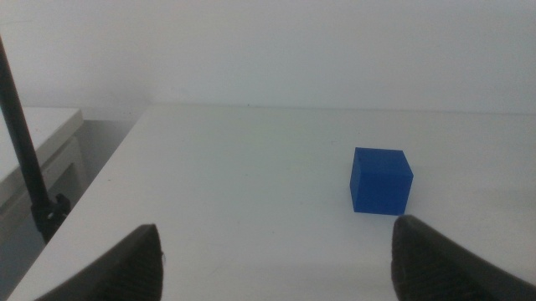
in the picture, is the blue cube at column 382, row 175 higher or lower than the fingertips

The blue cube at column 382, row 175 is higher in the picture.

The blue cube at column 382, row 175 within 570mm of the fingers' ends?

yes

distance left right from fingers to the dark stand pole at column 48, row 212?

244mm left.

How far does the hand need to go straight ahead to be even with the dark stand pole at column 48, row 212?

267mm more.

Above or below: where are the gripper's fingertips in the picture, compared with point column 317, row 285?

The gripper's fingertips appear above point column 317, row 285 in the picture.

